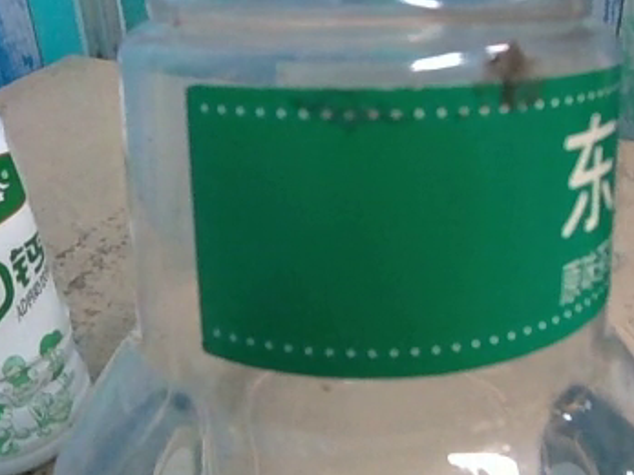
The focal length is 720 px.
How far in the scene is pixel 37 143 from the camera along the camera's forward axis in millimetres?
604

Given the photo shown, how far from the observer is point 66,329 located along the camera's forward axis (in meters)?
0.319

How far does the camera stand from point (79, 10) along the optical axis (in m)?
0.796

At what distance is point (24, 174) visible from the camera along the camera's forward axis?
22.10 inches

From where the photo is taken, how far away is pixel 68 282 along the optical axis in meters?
0.447

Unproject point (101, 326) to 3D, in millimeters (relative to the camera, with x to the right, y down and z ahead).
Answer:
(-119, 48, 412)

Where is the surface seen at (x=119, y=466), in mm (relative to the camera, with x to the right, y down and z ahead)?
(-19, 23, 74)

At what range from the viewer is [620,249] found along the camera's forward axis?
45.1cm

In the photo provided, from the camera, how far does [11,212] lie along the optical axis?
27.5 cm

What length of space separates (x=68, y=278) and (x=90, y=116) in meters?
0.246

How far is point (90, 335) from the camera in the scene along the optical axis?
15.99 inches

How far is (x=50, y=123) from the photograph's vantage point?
2.095 feet

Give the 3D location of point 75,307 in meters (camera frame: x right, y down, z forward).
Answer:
(-0.138, 0.040, 0.427)
